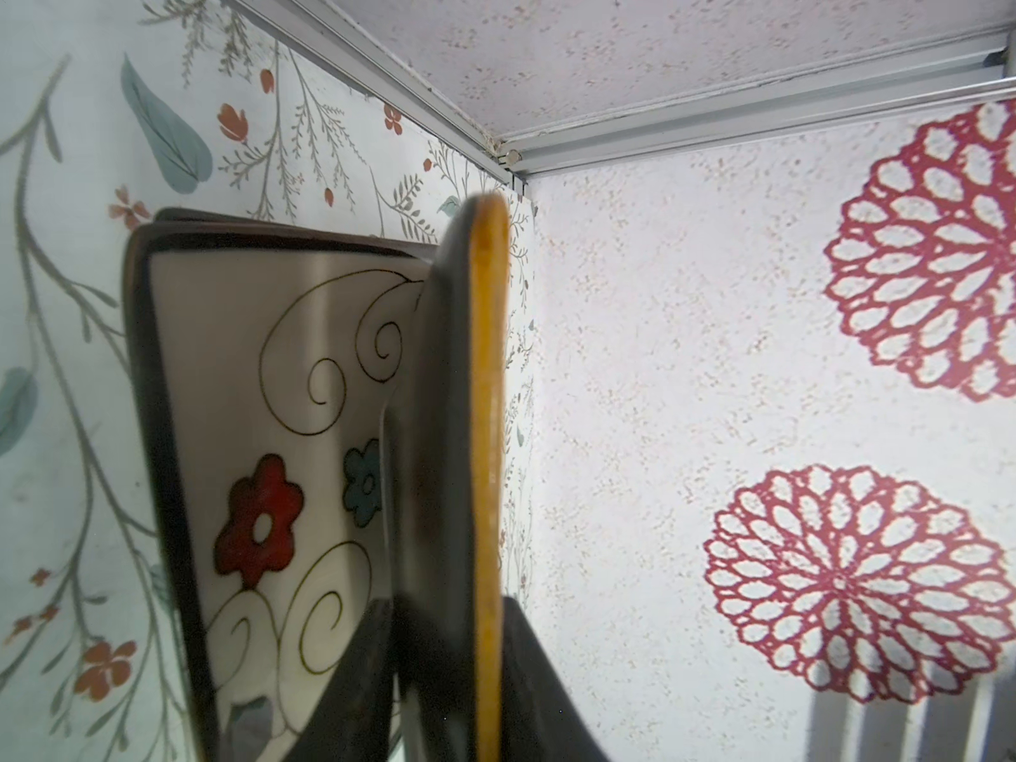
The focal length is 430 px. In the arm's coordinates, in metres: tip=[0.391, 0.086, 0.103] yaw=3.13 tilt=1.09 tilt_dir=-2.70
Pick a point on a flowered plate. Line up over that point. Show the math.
Flowered plate: pixel (270, 321)
Where the gripper would land: (242, 554)
Error right in the image ~ 0.011 m
Error up in the image ~ 0.064 m
Image right, in the arm's axes = (cos(yaw), sin(yaw)) = (cos(3.13), sin(3.13)) = (-1.000, 0.012)
Image up, in the arm's axes = (-sin(yaw), cos(yaw)) = (-0.012, -1.000)
Move = error right * image right + error up * image up = 0.011 * (-1.000, 0.012) + 0.064 * (-0.012, -1.000) = (-0.012, -0.064) m
Goal = tip + move = (0.391, 0.086) + (-0.012, -0.064) = (0.379, 0.022) m
Distance to move = sqrt((-0.012)**2 + (-0.064)**2) = 0.065 m
Lined up already (within 0.02 m)? 0.065 >= 0.02, so no
